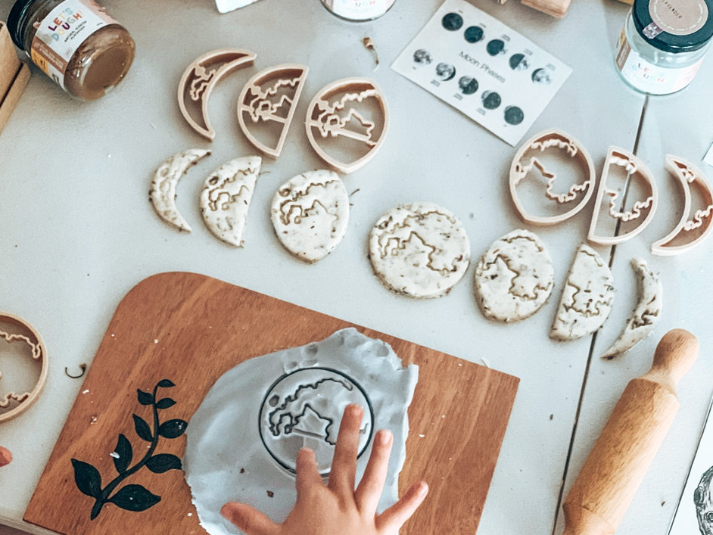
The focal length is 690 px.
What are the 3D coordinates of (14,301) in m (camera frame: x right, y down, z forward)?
(-0.35, 0.04, 0.71)

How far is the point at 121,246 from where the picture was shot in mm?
734

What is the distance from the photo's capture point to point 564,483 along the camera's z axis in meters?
0.67

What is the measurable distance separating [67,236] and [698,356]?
26.5 inches

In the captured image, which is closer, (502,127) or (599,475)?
(599,475)

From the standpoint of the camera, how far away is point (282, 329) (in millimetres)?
691

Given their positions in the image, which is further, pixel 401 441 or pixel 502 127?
pixel 502 127

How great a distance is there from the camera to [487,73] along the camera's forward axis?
809 millimetres

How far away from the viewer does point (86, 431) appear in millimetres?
655

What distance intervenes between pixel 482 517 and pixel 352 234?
1.03 feet

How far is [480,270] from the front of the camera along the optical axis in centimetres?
72

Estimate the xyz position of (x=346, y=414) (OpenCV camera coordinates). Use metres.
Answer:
(-0.01, 0.11, 0.49)

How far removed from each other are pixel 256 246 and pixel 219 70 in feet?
0.69

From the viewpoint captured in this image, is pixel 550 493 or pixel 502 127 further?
pixel 502 127

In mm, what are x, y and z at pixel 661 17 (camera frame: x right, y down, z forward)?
(319, -261, 729)

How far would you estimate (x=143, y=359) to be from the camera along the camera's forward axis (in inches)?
26.8

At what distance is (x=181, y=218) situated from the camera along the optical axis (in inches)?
29.0

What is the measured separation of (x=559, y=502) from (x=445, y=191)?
339 mm

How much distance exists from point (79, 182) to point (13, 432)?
27cm

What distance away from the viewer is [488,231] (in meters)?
0.75

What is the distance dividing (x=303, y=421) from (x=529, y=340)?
0.82 feet
